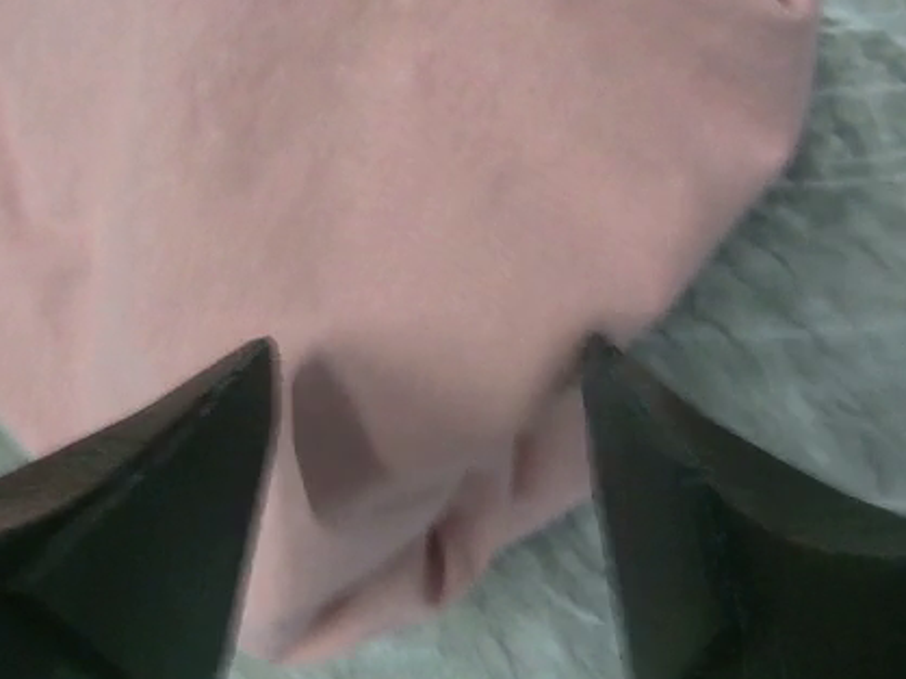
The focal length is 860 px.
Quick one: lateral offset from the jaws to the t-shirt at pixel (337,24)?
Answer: 1.6 centimeters to the left.
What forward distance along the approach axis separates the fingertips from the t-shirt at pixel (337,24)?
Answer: 4.5 centimeters.
